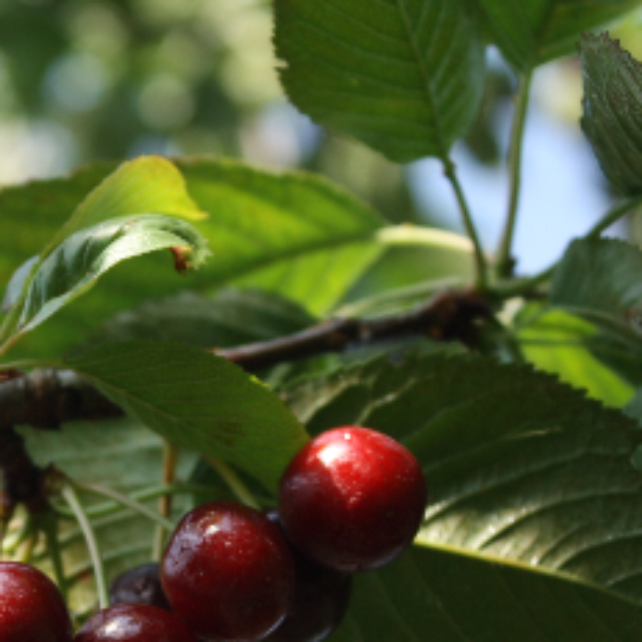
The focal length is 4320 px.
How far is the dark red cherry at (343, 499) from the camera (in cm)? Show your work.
Edges: (277, 499), (427, 499)
Physical size ≈ 2.4 cm
Size in pixels = 427 - 277 = 150 px
Depth = focal length * physical size / size in pixels = 4320 * 2.4 / 150 = 69.1 cm
